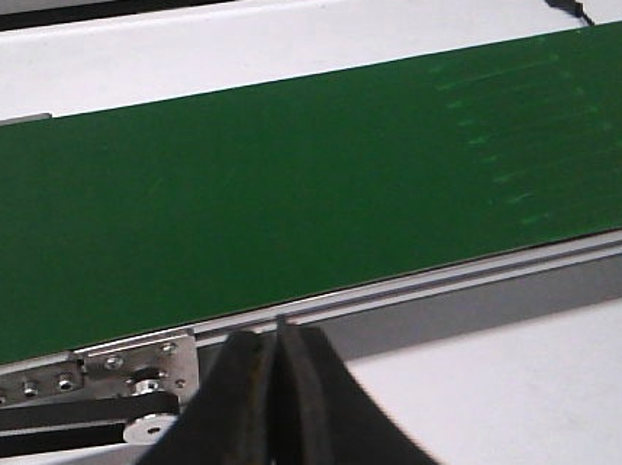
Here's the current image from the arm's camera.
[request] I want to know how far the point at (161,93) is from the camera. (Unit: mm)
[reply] 512 millimetres
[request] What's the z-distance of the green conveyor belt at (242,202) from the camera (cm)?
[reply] 36.6 centimetres
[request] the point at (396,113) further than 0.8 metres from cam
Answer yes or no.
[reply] No
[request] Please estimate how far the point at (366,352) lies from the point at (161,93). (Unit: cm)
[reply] 24.7 centimetres
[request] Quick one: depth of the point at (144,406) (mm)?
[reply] 320 millimetres
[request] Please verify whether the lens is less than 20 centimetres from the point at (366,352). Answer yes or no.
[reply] No
